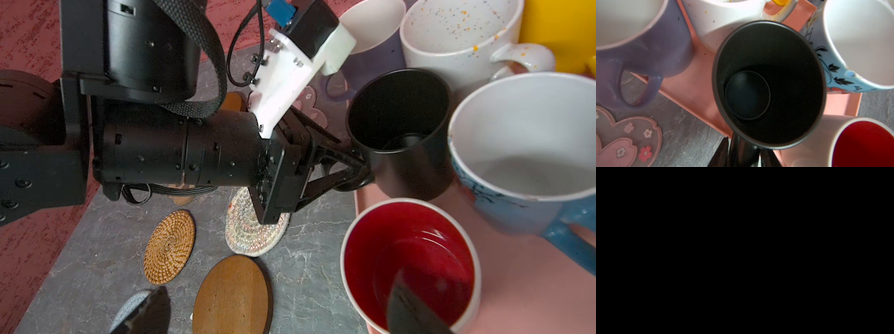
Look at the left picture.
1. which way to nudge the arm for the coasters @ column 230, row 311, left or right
left
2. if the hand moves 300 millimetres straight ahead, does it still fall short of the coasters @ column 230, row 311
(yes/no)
no
